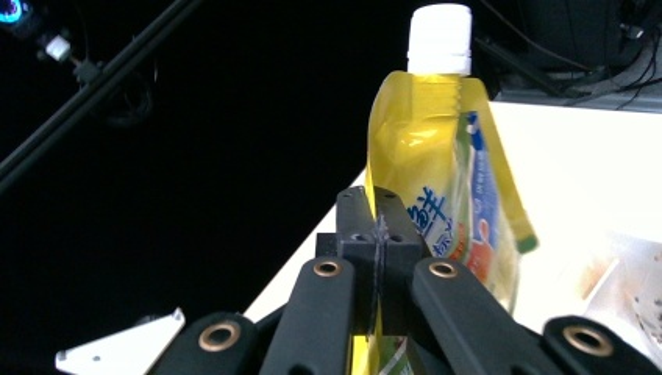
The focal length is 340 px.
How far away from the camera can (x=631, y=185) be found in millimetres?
316

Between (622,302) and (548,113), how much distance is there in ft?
0.84

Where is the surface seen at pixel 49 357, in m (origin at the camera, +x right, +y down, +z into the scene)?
(-0.734, 0.443, 0.880)

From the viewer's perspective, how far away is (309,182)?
1.16 m

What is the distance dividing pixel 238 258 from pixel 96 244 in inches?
15.36

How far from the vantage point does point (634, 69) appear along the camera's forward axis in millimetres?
1256

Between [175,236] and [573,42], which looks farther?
[573,42]

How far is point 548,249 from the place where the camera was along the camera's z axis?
0.32 meters

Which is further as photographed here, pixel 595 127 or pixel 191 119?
pixel 191 119

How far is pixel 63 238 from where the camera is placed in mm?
843

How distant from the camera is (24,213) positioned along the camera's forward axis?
2.593 ft

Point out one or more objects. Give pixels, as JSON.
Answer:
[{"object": "yellow film", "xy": [425, 188]}, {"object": "white cap", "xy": [442, 38]}]

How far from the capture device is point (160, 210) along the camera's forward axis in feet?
3.10

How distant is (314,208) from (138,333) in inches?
35.88

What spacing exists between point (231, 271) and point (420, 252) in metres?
1.10

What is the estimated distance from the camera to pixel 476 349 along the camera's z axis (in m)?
0.05

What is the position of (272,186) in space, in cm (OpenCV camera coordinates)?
(-18.7, -0.2, 109.0)

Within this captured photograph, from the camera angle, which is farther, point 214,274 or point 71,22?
point 214,274
